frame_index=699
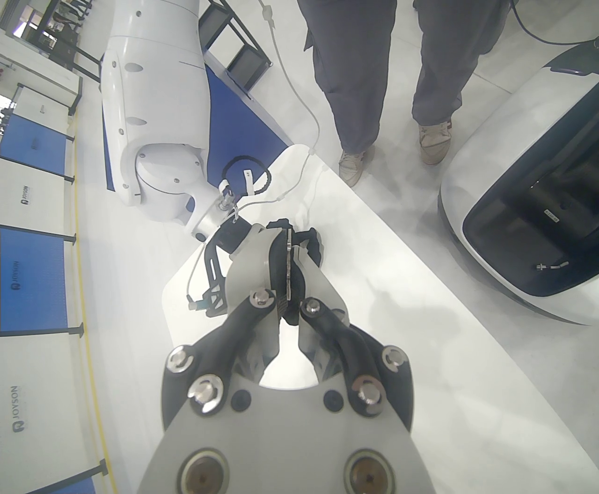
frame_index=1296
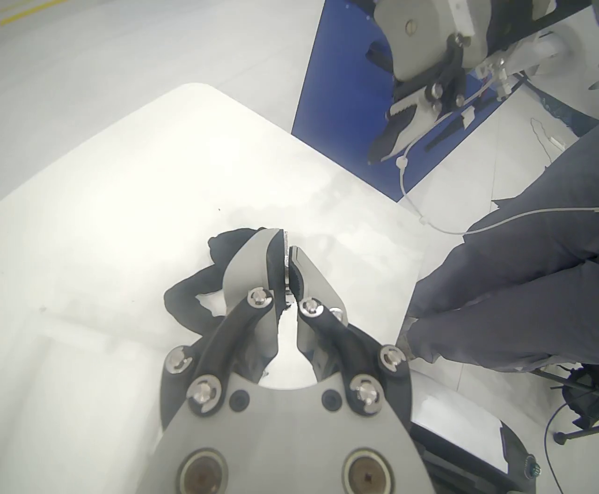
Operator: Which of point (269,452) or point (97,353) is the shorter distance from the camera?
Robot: point (269,452)
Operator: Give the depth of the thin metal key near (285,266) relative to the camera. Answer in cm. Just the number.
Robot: 11.4
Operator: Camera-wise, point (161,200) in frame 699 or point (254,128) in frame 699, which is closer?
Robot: point (161,200) in frame 699
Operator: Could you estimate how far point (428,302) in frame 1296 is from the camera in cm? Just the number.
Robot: 77.9
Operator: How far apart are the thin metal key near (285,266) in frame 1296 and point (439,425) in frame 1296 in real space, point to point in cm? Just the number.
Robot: 76.2
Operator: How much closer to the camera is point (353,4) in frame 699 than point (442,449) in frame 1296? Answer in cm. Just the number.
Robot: 18.2
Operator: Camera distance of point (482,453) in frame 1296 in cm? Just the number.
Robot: 54.7
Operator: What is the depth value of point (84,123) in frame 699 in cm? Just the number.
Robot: 401.3
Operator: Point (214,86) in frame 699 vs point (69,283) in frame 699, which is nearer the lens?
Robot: point (214,86) in frame 699
